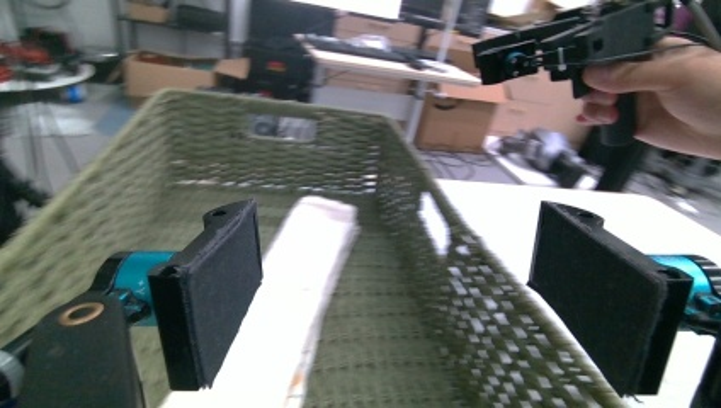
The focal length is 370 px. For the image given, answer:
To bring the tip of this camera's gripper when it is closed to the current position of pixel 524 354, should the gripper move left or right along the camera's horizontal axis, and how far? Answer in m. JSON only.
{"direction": "right", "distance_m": 0.084}

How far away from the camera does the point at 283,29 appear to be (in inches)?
107.44

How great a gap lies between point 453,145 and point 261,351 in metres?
2.624

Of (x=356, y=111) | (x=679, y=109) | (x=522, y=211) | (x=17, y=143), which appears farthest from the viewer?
(x=17, y=143)

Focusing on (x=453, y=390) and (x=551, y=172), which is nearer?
(x=453, y=390)

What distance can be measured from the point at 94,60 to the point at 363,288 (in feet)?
10.337

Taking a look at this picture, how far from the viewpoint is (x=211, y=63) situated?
2.636 meters

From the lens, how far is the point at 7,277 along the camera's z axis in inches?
6.36

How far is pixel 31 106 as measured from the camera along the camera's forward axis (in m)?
2.003

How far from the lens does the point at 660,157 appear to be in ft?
10.739

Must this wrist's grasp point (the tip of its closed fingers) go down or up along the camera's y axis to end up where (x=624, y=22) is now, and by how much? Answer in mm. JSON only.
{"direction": "up", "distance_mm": 127}

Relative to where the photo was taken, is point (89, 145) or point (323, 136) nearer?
point (323, 136)

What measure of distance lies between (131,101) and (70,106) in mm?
352

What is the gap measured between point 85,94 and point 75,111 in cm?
32.7

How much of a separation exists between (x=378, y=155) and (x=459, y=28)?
5.746 ft

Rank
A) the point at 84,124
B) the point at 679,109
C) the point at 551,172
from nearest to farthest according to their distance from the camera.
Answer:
the point at 679,109, the point at 84,124, the point at 551,172

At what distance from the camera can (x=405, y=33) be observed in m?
2.464

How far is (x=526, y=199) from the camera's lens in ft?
2.034

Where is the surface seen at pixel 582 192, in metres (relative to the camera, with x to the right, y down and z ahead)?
(0.421, -0.021, 0.697)

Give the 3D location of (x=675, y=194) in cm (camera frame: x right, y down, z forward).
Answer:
(248.4, -7.5, 288.5)

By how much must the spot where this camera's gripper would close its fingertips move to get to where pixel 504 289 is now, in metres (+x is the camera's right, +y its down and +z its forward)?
(0.079, 0.046, 0.114)

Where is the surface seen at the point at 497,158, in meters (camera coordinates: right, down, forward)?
(1.022, -0.339, 2.760)

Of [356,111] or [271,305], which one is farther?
[356,111]

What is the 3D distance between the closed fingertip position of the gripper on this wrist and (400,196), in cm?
28.5

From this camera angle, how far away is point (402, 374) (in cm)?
27.7

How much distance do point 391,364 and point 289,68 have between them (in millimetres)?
2696

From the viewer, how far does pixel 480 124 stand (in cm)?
268.1
